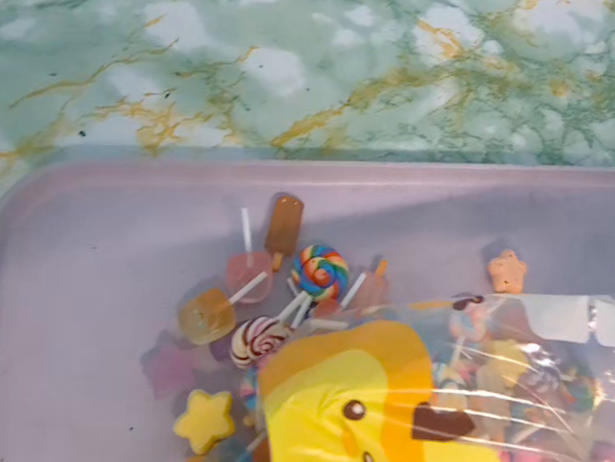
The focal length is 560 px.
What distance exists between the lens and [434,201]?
0.319m

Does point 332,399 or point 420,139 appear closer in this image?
point 332,399

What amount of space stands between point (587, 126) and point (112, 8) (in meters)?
0.301

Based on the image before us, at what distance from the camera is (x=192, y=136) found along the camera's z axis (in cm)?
31.0

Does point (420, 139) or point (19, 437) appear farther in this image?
point (420, 139)

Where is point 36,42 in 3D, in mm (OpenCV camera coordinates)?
(-128, -89, 310)

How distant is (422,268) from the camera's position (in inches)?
12.10

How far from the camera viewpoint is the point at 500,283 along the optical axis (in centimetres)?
30.3

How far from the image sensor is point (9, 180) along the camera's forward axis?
0.292 meters

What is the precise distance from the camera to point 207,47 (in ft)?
1.063

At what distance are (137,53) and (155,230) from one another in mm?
91

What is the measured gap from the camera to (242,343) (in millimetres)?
278

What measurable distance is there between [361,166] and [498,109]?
4.33 inches

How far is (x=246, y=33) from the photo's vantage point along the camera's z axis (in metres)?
0.330

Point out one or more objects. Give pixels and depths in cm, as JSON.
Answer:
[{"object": "candies", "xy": [319, 267], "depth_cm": 29.4}]

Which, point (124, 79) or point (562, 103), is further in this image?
point (562, 103)

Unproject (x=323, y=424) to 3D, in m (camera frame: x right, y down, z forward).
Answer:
(0.008, 0.060, 0.197)

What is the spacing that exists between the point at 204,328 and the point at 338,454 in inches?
4.15
